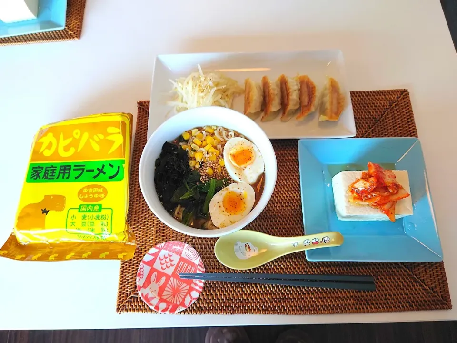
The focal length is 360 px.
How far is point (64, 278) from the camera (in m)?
0.427
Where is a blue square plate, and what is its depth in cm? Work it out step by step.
Pixel: (374, 232)
Opposite edges: (298, 142), (441, 259)
Apparent size = sqrt((441 - 298)^2 + (259 - 142)^2) = 185 px
Physical size: about 21.5 cm
Depth = focal length * physical size / apparent size = 360 * 21.5 / 185 = 41.8 cm
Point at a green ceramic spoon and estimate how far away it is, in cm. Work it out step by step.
Pixel: (266, 247)
Opposite edges: (214, 252), (342, 238)
Apparent size = sqrt((342 - 214)^2 + (252 - 238)^2) = 129 px
Physical size: about 14.6 cm
Depth = focal length * physical size / apparent size = 360 * 14.6 / 129 = 40.7 cm
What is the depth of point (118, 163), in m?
0.432
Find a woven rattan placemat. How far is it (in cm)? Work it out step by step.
Pixel: (290, 223)
Opposite edges: (121, 263), (442, 263)
Apparent size = 442 - 121 = 321 px
Physical size: about 36.4 cm
Depth = focal length * physical size / apparent size = 360 * 36.4 / 321 = 40.8 cm
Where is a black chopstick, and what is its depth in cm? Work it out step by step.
Pixel: (292, 280)
Opposite edges: (179, 274), (374, 284)
Apparent size = sqrt((374 - 179)^2 + (284 - 274)^2) = 195 px
Physical size: about 21.5 cm
Depth = focal length * physical size / apparent size = 360 * 21.5 / 195 = 39.7 cm
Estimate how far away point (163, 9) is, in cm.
56.5
